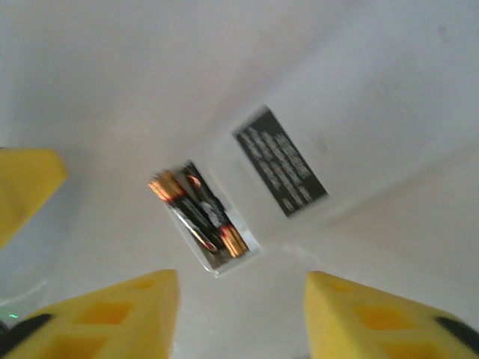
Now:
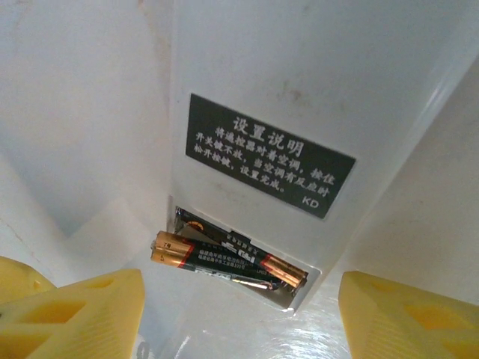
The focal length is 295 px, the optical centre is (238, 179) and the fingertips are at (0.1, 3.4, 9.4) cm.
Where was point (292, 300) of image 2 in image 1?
[220, 265]
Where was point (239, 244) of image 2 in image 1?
[215, 208]
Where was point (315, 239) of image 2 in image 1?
[273, 228]
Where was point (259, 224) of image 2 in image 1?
[247, 201]
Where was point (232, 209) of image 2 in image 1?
[236, 183]
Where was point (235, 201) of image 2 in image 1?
[242, 179]
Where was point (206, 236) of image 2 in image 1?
[194, 192]
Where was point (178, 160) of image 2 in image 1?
[224, 133]
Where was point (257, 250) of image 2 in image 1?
[224, 219]
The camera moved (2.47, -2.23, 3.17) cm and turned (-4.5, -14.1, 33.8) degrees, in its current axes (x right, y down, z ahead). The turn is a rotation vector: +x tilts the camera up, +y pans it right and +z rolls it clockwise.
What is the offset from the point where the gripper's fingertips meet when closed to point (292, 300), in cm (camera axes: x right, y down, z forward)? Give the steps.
Match in image 1: (220, 265)
Lens distortion: small
With the camera's turn undone = (220, 265) rotated by (4.5, 14.1, -33.8) degrees = (334, 218)
Disparity in y = 218 − 300 = -82 px
Pixels from centre = 218 − 179 = 39 px
Depth = (focal length × move down − pixels from centre × move ahead) / disparity = (295 × (-2.23) − 39 × 3.17) / (-82) = (-657.85 − 123.63) / (-82) = -781.48 / (-82) = 9.5 cm
Right of the camera = (x − centre x) × depth / focal length = (292 − 238) × 9.5 / 295 = 1.7 cm
Down from the camera = (y − centre y) × depth / focal length = (300 − 179) × 9.5 / 295 = 3.9 cm
Offset = (right, down, depth) − fingertips = (1.7, 3.9, 9.5) − (0.1, 3.4, 9.4) = (1.6, 0.5, 0.1) cm
Between the fingers? yes
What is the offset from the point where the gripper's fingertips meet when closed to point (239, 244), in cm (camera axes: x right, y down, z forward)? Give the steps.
Match in image 1: (215, 208)
Lens distortion: small
With the camera's turn undone = (215, 208) rotated by (4.5, 14.1, -33.8) degrees = (298, 173)
Disparity in y = 173 − 244 = -71 px
Pixels from centre = 173 − 179 = -6 px
Depth = (focal length × move down − pixels from centre × move ahead) / disparity = (295 × (-2.23) − (-6) × 3.17) / (-71) = (-657.85 − (-19.02)) / (-71) = -638.83 / (-71) = 9.0 cm
Right of the camera = (x − centre x) × depth / focal length = (239 − 238) × 9.0 / 295 = 0.0 cm
Down from the camera = (y − centre y) × depth / focal length = (244 − 179) × 9.0 / 295 = 2.0 cm
Offset = (right, down, depth) − fingertips = (0.0, 2.0, 9.0) − (0.1, 3.4, 9.4) = (-0.1, -1.4, -0.4) cm
Between the fingers? maybe
